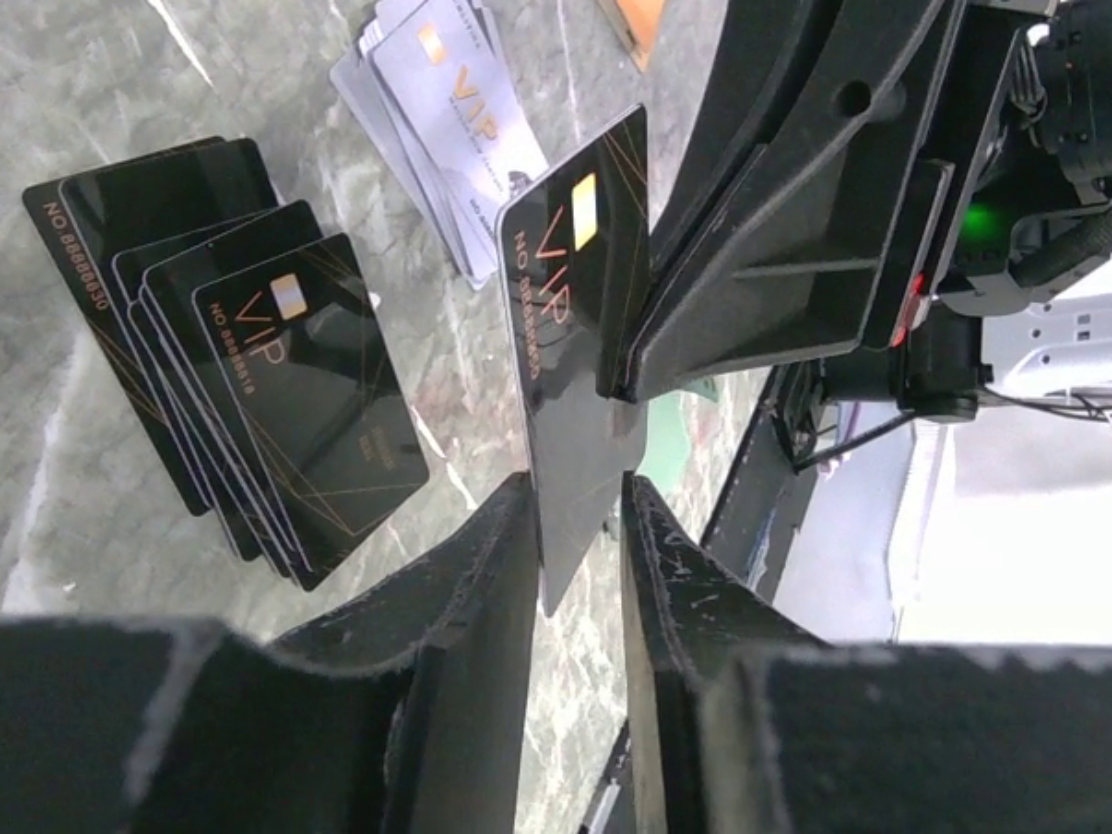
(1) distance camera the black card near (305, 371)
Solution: approximately 22.4 cm
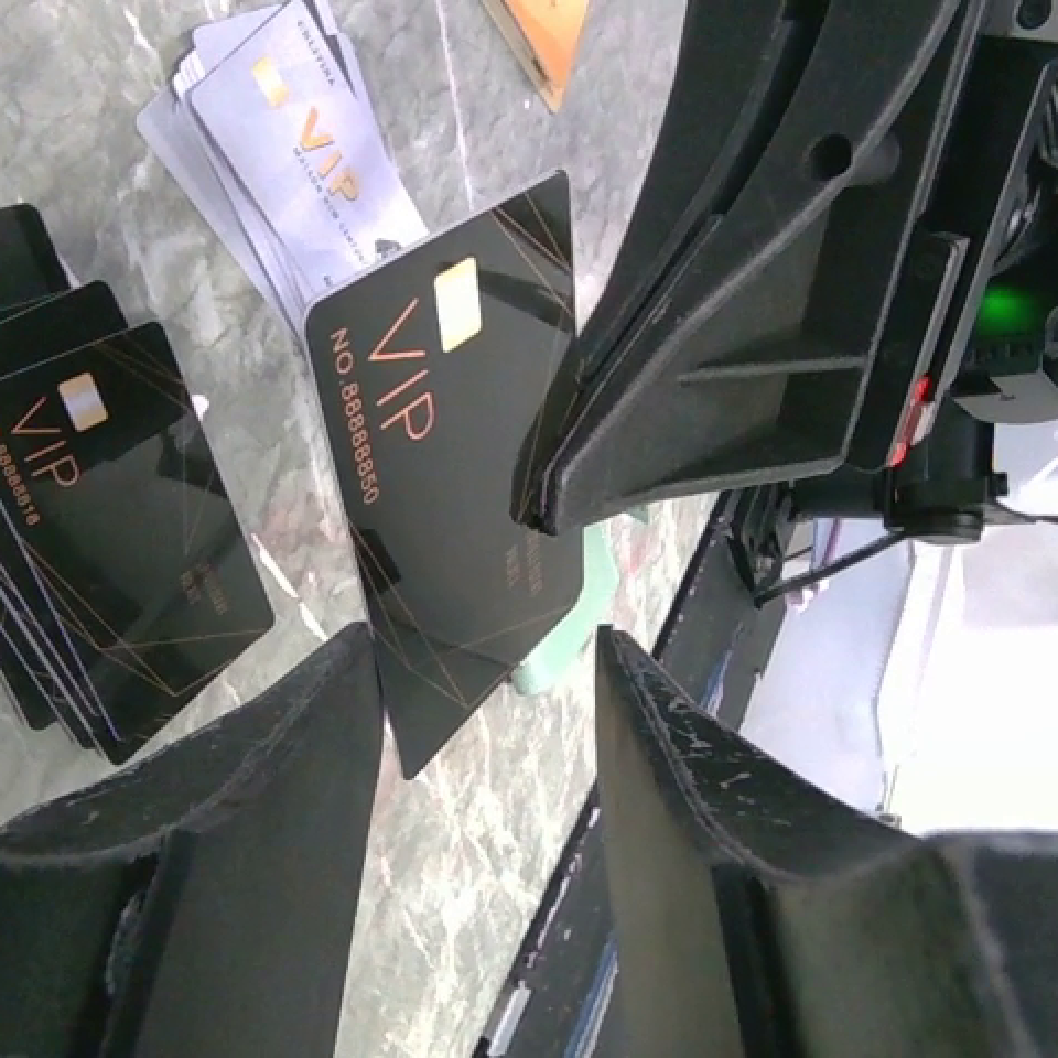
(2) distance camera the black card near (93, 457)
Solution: approximately 21.2 cm
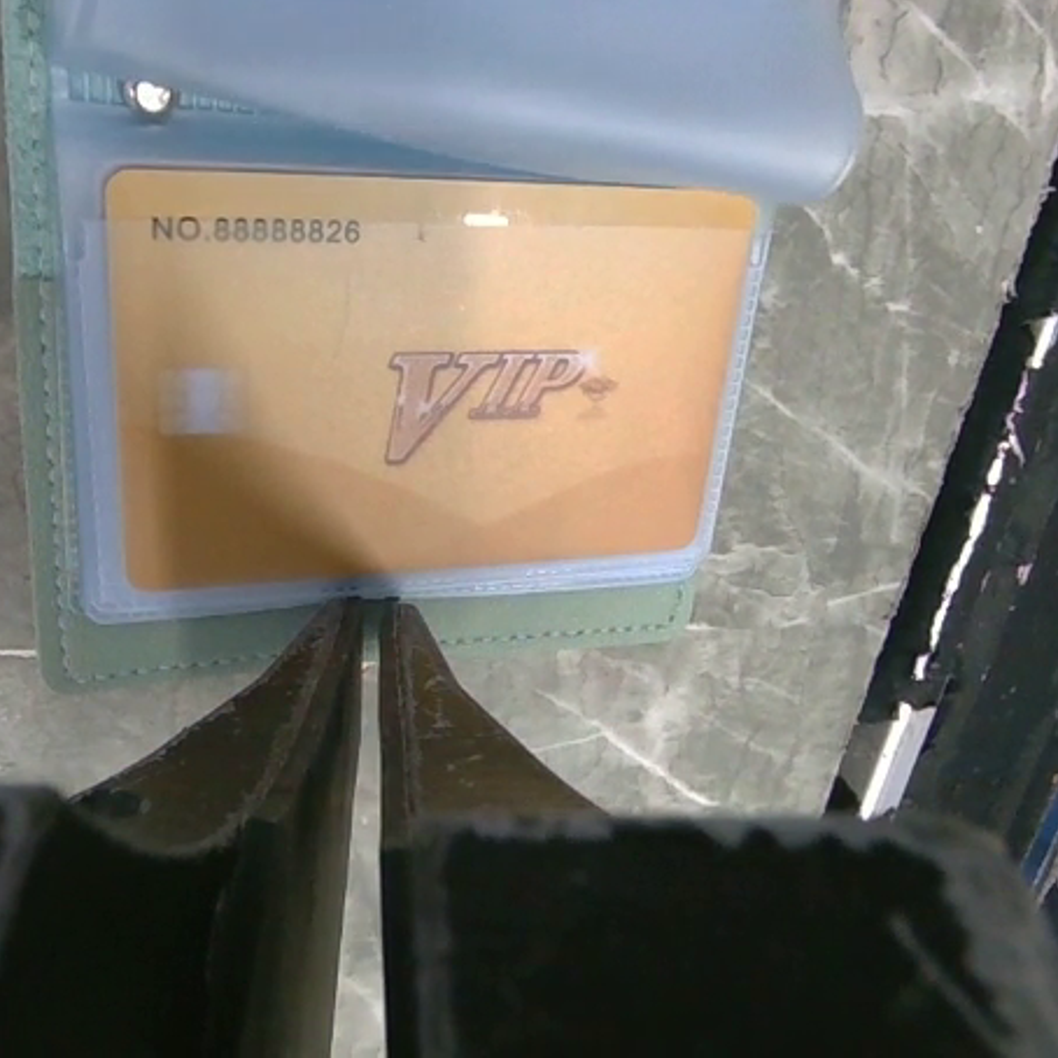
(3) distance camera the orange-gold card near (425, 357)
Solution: approximately 13.2 cm
